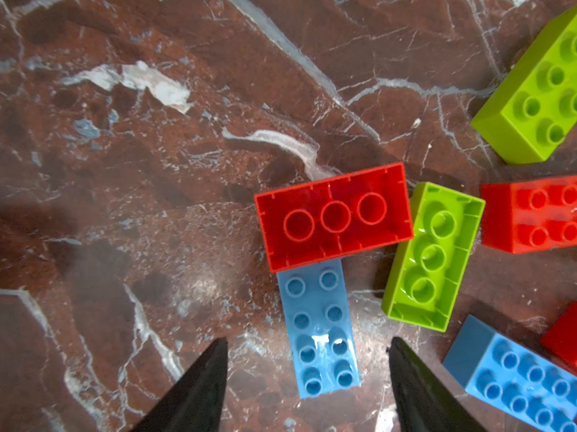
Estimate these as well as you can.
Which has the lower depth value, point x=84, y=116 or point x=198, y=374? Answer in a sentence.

Point x=198, y=374 is closer to the camera.

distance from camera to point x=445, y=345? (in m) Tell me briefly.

Maybe 0.13 metres.

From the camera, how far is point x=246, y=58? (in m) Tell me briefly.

Depth: 0.12 metres.

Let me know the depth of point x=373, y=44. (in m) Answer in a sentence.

It's 0.12 metres away.

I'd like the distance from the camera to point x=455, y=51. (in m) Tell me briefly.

0.12 metres from the camera.

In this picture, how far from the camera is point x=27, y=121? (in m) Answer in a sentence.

It's roughly 0.12 metres from the lens.

